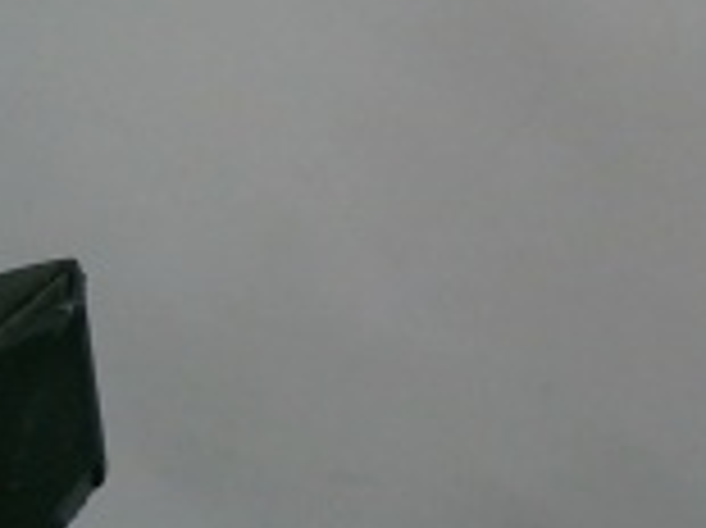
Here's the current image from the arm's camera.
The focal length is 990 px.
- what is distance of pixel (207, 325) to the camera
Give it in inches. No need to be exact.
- Its depth is about 7 in.
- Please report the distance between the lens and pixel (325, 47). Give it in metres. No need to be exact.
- Around 0.22 m.
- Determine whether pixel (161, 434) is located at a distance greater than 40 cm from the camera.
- no
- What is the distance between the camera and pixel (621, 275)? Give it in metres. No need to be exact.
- About 0.18 m.
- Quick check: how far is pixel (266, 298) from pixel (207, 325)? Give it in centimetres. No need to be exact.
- Roughly 1 cm in a straight line.
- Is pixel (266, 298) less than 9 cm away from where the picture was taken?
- no
